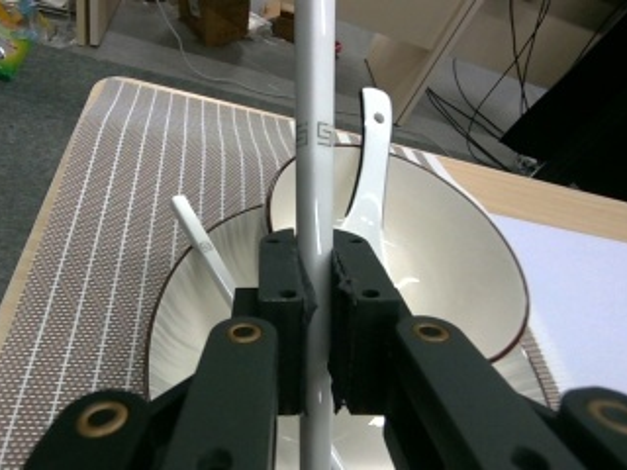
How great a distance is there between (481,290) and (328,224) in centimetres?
12.8

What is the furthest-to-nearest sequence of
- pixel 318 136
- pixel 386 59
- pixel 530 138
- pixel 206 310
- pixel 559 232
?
pixel 386 59 → pixel 530 138 → pixel 559 232 → pixel 206 310 → pixel 318 136

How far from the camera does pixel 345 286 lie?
84 millimetres

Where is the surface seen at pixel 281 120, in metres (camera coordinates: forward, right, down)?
(0.370, -0.029, -0.100)

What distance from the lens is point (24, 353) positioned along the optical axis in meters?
0.162

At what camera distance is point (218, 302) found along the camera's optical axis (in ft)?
0.652

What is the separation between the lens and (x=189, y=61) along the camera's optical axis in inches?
62.37

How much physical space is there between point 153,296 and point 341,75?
1.944 m

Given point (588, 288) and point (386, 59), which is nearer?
point (588, 288)

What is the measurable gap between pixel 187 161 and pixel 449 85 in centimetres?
233.5

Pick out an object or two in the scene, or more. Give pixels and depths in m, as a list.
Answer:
- white chopstick (314, 147): 0.089 m

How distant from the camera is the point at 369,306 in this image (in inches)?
3.08

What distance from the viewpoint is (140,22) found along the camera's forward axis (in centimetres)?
162.8

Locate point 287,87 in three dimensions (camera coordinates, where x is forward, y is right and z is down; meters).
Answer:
(1.726, -0.111, -0.602)

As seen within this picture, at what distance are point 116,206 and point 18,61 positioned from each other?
134.8 cm

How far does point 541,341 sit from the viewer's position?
0.280 metres

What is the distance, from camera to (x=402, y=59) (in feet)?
5.939

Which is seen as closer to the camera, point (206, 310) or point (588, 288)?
point (206, 310)
